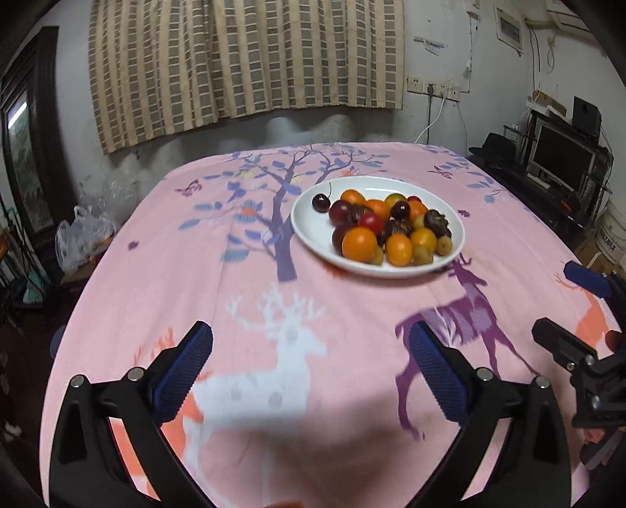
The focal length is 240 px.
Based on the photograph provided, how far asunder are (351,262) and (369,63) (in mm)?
910

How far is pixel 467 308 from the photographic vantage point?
23.2 centimetres

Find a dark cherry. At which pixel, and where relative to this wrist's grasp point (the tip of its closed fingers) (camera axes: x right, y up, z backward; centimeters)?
(321, 202), offset (1.8, 12.0, -24.2)

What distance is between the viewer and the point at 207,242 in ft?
1.112

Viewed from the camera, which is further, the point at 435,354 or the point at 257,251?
the point at 257,251

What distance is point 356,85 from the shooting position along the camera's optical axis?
0.744 metres

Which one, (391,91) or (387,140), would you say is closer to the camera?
(391,91)

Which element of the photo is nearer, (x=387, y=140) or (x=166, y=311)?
(x=166, y=311)

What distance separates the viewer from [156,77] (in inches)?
26.13

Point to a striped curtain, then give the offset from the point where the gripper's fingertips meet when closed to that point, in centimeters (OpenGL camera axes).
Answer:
[243, 59], offset (-24.5, 76.1, -50.6)

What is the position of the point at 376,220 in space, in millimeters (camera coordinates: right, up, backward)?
(77, 42, -268)

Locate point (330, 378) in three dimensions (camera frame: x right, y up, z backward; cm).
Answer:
(1.8, -10.7, -19.3)

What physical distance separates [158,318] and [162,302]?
0.083 ft

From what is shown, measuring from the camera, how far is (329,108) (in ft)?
3.066

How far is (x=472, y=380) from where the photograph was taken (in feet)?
0.197

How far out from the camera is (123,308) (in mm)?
239

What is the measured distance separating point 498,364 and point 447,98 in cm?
130.7

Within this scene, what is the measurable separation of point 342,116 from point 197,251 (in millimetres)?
955

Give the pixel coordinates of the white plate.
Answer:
(309, 231)

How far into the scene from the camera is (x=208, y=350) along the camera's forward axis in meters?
0.101

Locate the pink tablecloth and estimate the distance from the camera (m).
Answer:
(164, 274), 0.287 m
